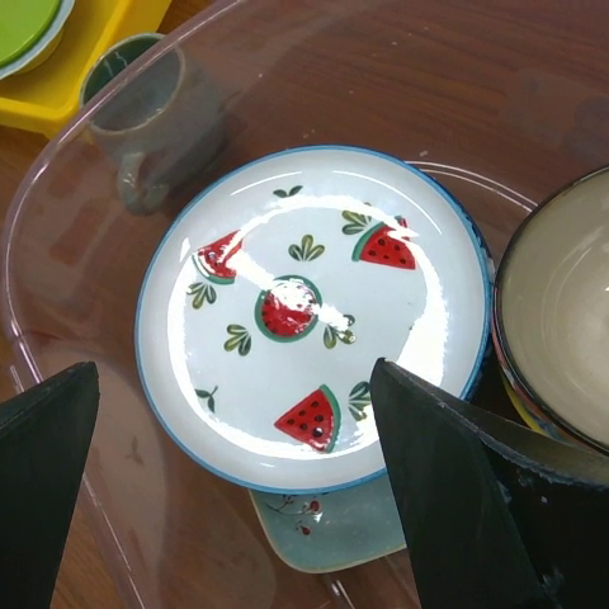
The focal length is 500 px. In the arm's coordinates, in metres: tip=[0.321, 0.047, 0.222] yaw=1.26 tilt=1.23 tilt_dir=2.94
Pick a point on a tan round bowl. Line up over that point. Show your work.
Tan round bowl: at (577, 319)
Where the gripper would land: (311, 423)
Gap right in the picture ~ 0.131 m
Gap up in the picture ~ 0.040 m
Picture right, in the arm's axes = (cos(yaw), sin(yaw)) = (cos(1.26), sin(1.26)) = (0.306, 0.952)
Picture up, in the arm's axes = (-sin(yaw), cos(yaw)) = (-0.952, 0.306)
Move = gap right * picture right + gap up * picture up = 0.131 * (0.306, 0.952) + 0.040 * (-0.952, 0.306) = (0.002, 0.137) m
Goal = tip + move = (0.321, 0.047) + (0.002, 0.137) = (0.323, 0.184) m
Length of the move = sqrt(0.002**2 + 0.137**2) = 0.137 m
Lined up before the move (within 0.02 m)? 0.137 >= 0.02, so no
